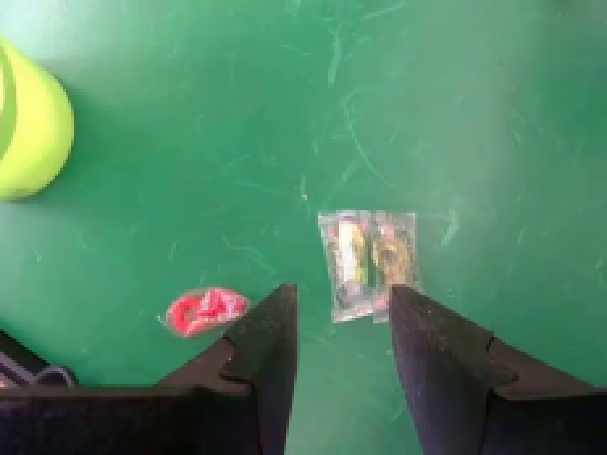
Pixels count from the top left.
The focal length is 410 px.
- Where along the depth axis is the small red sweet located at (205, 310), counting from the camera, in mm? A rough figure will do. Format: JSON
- {"result_mm": 286}
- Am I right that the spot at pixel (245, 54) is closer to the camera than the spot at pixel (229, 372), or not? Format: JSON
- {"result": false}
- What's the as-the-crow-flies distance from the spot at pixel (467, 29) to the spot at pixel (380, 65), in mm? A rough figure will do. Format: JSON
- {"result_mm": 64}
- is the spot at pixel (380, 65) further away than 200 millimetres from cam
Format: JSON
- {"result": true}
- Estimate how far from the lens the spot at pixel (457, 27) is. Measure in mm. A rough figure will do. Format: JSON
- {"result_mm": 283}
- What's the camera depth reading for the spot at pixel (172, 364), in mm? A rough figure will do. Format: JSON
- {"result_mm": 304}
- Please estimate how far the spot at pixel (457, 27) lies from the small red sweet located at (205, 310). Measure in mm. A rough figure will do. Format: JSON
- {"result_mm": 264}
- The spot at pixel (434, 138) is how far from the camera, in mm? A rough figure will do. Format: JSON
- {"result_mm": 284}
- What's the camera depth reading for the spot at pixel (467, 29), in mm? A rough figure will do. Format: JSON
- {"result_mm": 282}
